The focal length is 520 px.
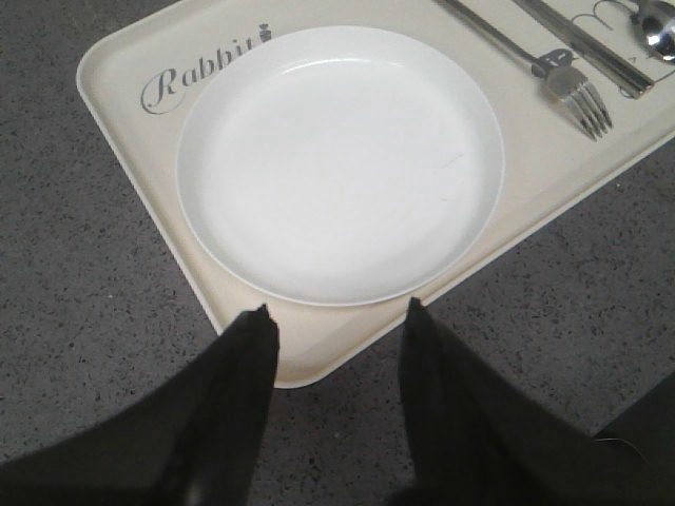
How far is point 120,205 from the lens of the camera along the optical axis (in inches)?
12.07

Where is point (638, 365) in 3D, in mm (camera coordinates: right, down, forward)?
(145, 66, 253)

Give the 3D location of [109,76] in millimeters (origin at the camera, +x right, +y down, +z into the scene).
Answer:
(-152, -102, 345)

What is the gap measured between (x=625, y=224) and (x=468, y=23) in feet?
0.542

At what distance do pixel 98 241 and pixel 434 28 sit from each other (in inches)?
9.89

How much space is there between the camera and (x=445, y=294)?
272mm

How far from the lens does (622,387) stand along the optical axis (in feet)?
0.817

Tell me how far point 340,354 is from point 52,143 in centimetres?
22.6

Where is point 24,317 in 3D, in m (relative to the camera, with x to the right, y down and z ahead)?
(-0.168, 0.047, 0.279)

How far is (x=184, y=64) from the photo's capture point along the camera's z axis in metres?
0.348

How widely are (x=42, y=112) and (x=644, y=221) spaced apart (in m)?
0.370

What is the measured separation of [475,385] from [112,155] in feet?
0.971

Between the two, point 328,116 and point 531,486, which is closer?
point 531,486

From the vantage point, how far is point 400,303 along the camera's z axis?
27.0 centimetres

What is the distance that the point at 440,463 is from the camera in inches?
3.75

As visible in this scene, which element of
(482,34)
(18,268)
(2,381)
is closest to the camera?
(2,381)

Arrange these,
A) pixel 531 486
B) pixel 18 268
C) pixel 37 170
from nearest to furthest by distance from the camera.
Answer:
pixel 531 486, pixel 18 268, pixel 37 170

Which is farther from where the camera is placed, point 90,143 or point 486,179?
point 90,143

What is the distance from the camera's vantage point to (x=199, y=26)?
14.21 inches

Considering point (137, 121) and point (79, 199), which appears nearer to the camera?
point (79, 199)

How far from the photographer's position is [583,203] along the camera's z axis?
29.0 cm

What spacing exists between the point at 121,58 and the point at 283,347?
22.8 cm

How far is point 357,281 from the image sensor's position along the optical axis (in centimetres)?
27.6
